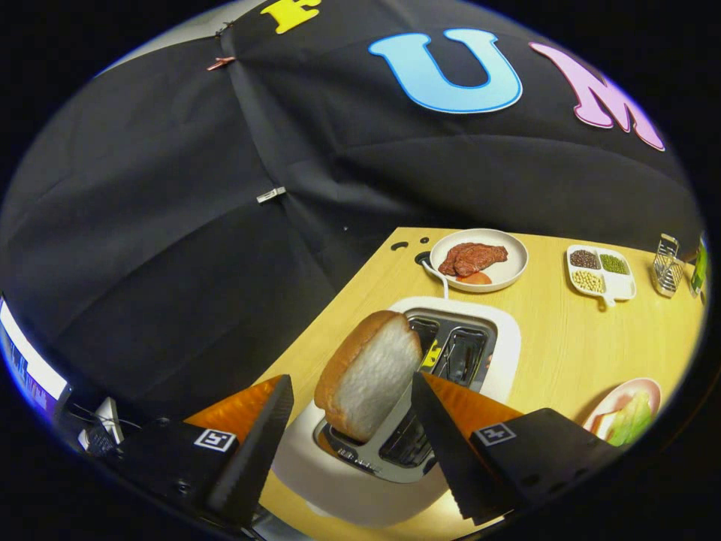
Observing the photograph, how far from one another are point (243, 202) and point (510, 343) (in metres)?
0.79

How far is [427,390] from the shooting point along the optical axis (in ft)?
0.38

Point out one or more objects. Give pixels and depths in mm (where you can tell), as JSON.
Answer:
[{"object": "greens", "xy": [631, 421]}, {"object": "bread slice", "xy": [368, 373], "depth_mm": 112}, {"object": "white toaster", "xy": [392, 421], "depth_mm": 123}, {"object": "plate", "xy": [647, 388]}]

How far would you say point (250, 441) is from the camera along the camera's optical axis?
0.06m

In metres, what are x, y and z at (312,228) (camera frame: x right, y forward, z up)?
(-0.169, 0.857, 0.172)

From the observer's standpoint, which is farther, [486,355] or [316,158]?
[316,158]

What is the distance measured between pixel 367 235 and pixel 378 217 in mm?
97

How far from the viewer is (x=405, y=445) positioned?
10.8 centimetres

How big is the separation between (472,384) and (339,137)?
0.75m

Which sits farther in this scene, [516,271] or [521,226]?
[521,226]

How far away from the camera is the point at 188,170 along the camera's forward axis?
534 mm

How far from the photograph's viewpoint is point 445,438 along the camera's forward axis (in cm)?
7.7

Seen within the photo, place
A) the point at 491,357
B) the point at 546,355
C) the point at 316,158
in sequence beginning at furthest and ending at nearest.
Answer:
the point at 316,158, the point at 546,355, the point at 491,357

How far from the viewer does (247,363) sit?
73.6 centimetres

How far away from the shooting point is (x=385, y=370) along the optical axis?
12.3 centimetres

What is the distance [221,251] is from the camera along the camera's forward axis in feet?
2.15

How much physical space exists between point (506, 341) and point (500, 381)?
35mm

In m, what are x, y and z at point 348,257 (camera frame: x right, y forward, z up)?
(-0.046, 0.913, 0.056)
